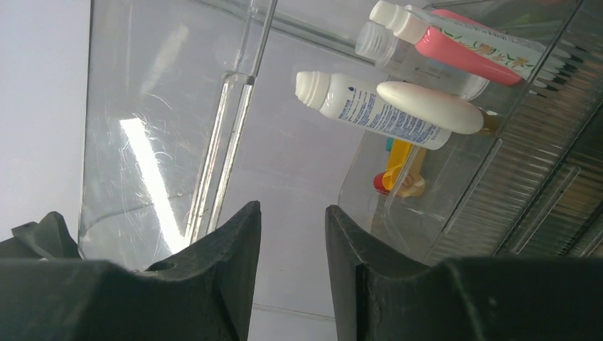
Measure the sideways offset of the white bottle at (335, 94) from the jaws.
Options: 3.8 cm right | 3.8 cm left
3.8 cm right
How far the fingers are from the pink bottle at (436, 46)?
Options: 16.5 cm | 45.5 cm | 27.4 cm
16.5 cm
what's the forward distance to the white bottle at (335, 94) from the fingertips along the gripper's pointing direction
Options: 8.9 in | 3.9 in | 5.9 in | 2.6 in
5.9 in
